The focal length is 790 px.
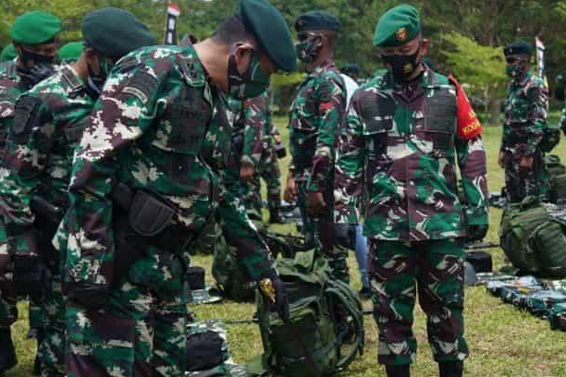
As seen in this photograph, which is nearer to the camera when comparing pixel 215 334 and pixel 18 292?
pixel 18 292

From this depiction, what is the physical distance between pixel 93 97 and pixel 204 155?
1227mm

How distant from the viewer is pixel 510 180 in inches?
508

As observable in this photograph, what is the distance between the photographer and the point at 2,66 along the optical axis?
6344 mm

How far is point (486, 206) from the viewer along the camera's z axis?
522 cm

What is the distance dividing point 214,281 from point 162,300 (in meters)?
5.88

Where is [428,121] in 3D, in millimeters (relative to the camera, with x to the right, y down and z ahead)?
(959, -441, 5120)

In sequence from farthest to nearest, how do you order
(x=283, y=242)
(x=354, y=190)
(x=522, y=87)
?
(x=522, y=87)
(x=283, y=242)
(x=354, y=190)

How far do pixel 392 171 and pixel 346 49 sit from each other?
46224 millimetres

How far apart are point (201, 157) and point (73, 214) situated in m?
0.57

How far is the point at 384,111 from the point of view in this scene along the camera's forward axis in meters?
5.22

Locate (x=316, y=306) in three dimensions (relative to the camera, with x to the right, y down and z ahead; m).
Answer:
(0.25, 0.88, 5.83)

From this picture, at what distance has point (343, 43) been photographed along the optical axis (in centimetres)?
5066

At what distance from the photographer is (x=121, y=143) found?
10.3 feet

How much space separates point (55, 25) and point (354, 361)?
3.37 meters

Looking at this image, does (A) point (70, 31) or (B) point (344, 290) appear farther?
(A) point (70, 31)

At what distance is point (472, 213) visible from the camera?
5168 mm

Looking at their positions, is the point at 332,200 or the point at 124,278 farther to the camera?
the point at 332,200

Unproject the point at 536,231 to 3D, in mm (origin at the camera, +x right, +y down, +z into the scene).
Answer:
(2859, 481, 8610)

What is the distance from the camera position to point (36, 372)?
640 centimetres

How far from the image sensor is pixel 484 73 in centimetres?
3943

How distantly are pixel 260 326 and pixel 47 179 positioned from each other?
2.37 meters

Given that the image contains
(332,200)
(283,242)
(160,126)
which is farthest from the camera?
(283,242)
